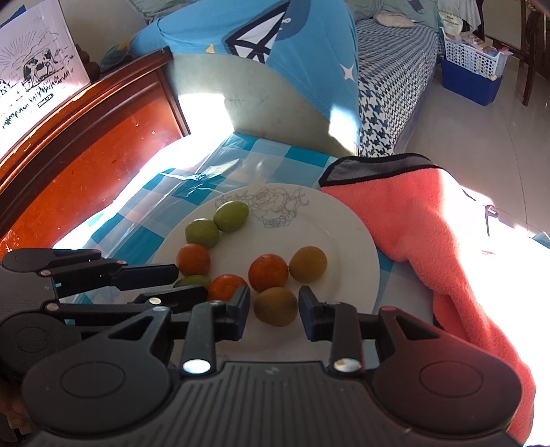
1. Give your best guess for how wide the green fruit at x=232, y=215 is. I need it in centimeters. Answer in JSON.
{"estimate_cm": 3.5}
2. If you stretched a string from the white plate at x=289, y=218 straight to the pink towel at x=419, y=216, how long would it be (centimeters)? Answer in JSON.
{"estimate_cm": 12.5}
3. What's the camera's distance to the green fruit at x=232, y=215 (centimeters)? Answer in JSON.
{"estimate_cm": 24.4}
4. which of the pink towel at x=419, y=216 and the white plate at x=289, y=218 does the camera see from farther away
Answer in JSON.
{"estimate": "white plate"}
